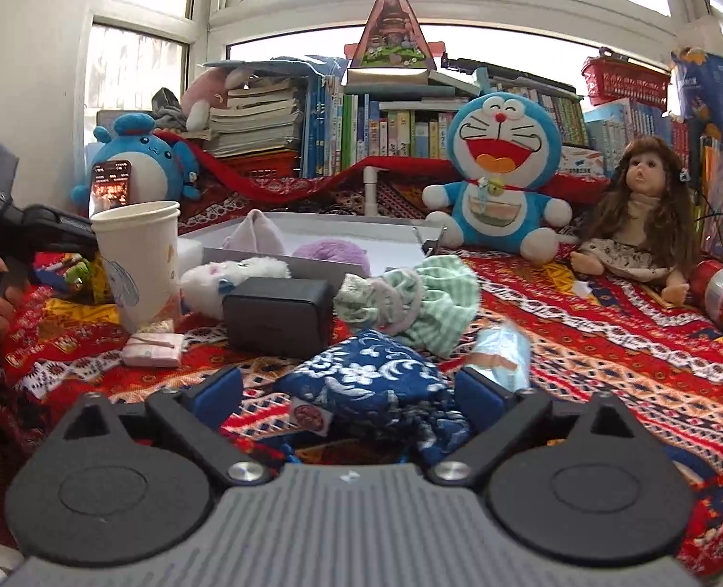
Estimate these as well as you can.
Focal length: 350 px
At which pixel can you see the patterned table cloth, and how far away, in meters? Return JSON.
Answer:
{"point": [616, 362], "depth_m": 0.21}
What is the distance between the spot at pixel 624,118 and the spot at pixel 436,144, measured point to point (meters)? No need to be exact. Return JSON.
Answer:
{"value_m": 0.42}
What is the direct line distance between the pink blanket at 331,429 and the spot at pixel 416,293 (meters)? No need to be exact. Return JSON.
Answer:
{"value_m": null}
